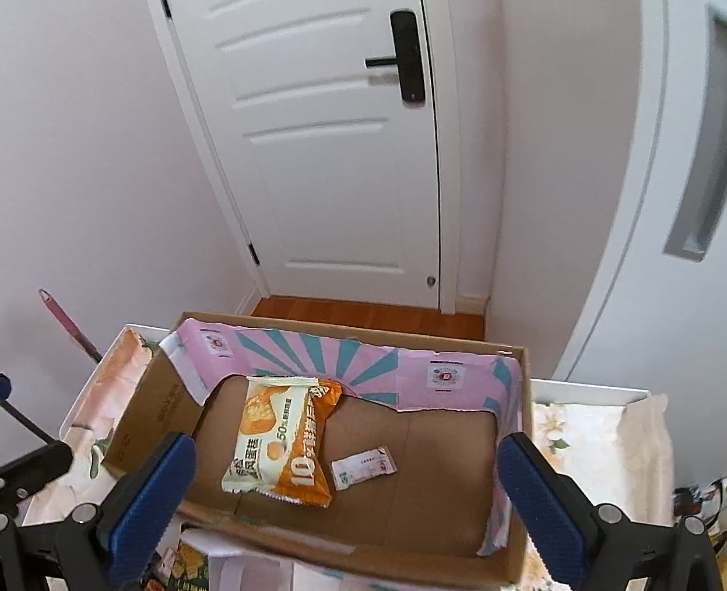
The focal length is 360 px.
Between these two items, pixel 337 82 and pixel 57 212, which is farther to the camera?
pixel 337 82

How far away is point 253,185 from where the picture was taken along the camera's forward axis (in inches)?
47.31

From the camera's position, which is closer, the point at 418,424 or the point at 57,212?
the point at 418,424

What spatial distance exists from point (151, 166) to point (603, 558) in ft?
3.99

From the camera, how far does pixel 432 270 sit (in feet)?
4.26

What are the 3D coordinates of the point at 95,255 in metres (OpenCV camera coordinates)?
(-0.717, -0.131, 0.766)

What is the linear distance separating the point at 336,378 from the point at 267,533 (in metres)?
0.16

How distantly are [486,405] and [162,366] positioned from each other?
299mm

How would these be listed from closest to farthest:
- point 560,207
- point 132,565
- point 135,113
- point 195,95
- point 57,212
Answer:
point 132,565, point 560,207, point 57,212, point 135,113, point 195,95

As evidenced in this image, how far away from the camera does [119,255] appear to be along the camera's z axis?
33.48 inches

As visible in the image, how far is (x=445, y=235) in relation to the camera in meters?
1.17

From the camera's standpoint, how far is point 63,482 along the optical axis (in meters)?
0.29

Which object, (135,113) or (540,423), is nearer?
(540,423)

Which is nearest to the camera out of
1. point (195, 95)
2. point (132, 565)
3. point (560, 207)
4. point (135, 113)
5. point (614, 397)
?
point (132, 565)

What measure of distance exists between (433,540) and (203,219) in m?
1.25

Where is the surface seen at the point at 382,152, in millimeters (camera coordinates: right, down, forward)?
(61, -430, 1016)

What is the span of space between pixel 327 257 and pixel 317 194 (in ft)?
0.92

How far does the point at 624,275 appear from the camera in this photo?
0.23 m

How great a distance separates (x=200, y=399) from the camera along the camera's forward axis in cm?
32.9

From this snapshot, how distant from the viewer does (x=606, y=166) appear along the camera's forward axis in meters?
0.21

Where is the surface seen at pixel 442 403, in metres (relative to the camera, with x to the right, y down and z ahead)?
(0.071, 0.094, 0.303)

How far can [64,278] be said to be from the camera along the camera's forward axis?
0.67 metres

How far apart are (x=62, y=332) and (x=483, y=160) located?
1232mm
